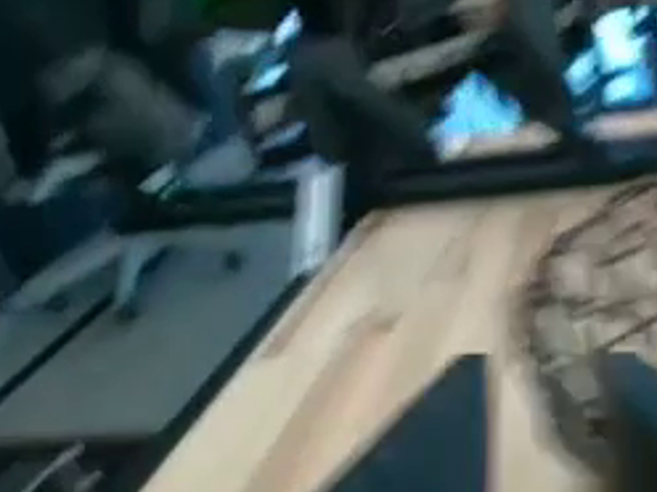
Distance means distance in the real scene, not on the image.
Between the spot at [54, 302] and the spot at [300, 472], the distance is 3.110 m.
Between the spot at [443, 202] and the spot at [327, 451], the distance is 0.355 m.
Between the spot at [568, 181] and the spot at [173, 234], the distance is 0.397 m.
